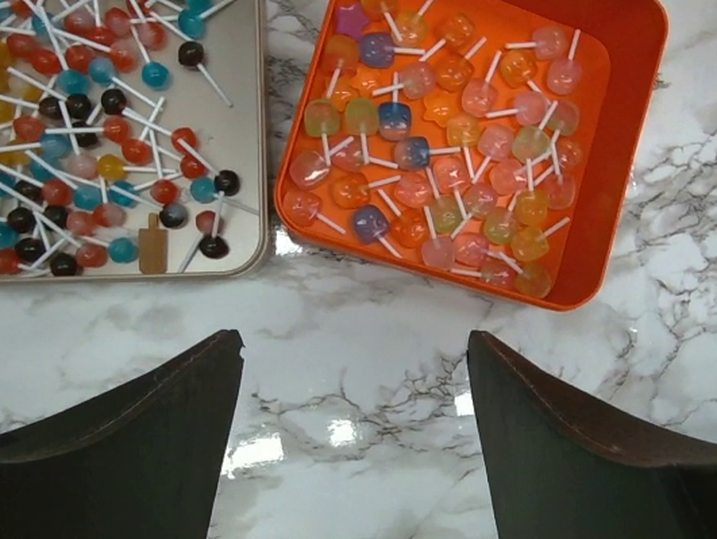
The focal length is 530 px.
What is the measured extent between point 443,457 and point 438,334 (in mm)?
79

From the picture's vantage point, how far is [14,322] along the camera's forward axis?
0.305m

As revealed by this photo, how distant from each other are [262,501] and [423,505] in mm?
100

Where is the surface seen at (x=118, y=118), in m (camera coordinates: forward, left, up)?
(0.302, 0.136, 0.086)

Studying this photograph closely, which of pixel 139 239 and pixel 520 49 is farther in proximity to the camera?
pixel 520 49

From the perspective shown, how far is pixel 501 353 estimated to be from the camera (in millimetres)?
121

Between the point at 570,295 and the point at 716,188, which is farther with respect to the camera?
the point at 716,188

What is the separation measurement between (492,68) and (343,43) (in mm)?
94

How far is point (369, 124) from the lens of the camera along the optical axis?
320 millimetres

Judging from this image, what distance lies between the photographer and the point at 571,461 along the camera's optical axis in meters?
0.070

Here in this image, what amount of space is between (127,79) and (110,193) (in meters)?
0.068

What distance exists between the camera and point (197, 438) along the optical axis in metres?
0.115

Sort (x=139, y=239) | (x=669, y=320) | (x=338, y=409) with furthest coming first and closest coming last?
(x=669, y=320) → (x=338, y=409) → (x=139, y=239)

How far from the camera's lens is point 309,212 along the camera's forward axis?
316 millimetres

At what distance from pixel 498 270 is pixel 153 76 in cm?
23.2

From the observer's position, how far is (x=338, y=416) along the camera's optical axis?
1.067ft

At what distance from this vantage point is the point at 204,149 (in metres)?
0.315

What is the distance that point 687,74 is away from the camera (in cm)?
35.4

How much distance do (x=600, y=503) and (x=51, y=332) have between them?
0.321 m

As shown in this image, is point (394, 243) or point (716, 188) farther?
point (716, 188)

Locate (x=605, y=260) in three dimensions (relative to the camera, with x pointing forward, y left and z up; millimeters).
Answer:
(284, -135, 5)

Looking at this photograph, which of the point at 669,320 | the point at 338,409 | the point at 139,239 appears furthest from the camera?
the point at 669,320

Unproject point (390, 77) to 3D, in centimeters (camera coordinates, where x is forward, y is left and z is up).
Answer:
(32.9, -2.0, 11.9)
